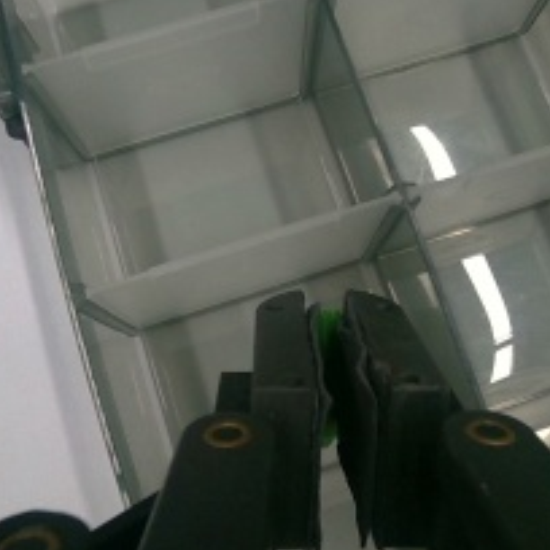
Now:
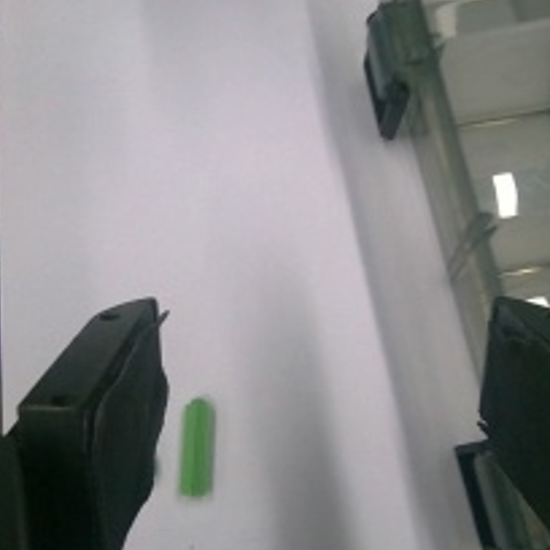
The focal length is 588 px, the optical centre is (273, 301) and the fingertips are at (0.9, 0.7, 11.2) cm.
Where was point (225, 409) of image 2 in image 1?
out of view
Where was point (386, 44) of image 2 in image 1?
out of view
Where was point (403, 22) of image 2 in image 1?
out of view
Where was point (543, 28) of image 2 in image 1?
[155, 38]
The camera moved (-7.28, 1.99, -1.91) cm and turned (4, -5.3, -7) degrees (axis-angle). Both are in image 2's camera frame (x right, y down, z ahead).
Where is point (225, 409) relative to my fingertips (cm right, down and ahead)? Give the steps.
Same point in image 1: out of view, so can't triangulate
Depth by eye ~ 16.4 cm
Right of the camera = (x - centre x) * depth / focal length = (225 - 273) * 16.4 / 588 = -1.3 cm
Down from the camera = (y - centre y) * depth / focal length = (409 - 301) * 16.4 / 588 = 3.0 cm
Offset = (right, down, depth) - fingertips = (-1.3, 3.0, 16.4) - (0.9, 0.7, 11.2) = (-2.2, 2.3, 5.2) cm
If I closed now, would that point be between the fingertips? no
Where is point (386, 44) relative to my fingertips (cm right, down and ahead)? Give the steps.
Same point in image 1: out of view, so can't triangulate
Depth by eye ~ 15.3 cm
Right of the camera = (x - centre x) * depth / focal length = (386 - 273) * 15.3 / 588 = 2.9 cm
Down from the camera = (y - centre y) * depth / focal length = (44 - 301) * 15.3 / 588 = -6.7 cm
Offset = (right, down, depth) - fingertips = (2.9, -6.7, 15.3) - (0.9, 0.7, 11.2) = (2.0, -7.4, 4.1) cm
If I closed now, would that point be between the fingertips? no
